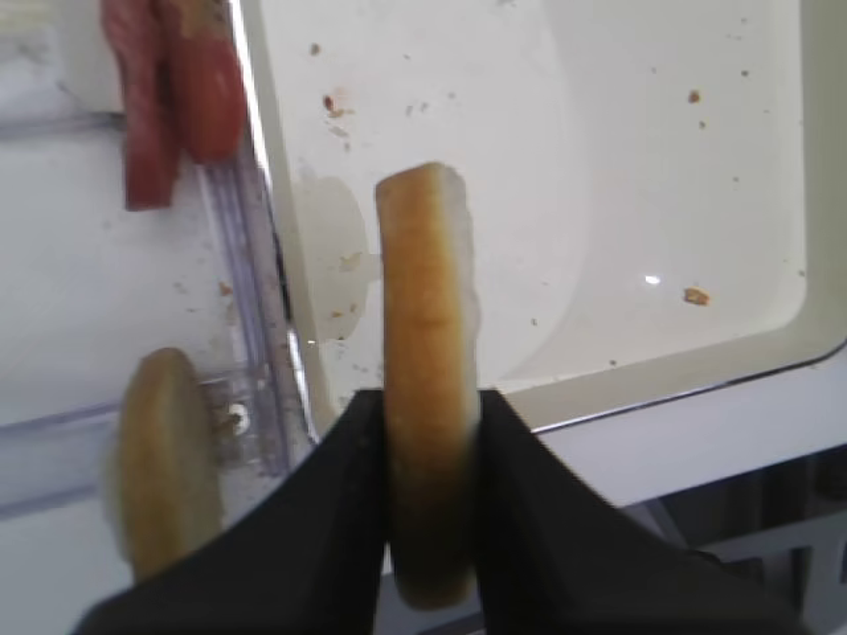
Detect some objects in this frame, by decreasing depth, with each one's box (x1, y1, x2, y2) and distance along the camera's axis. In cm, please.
- white tray: [242, 0, 847, 430]; 28.5 cm
- red sausage: [157, 0, 246, 164]; 19.1 cm

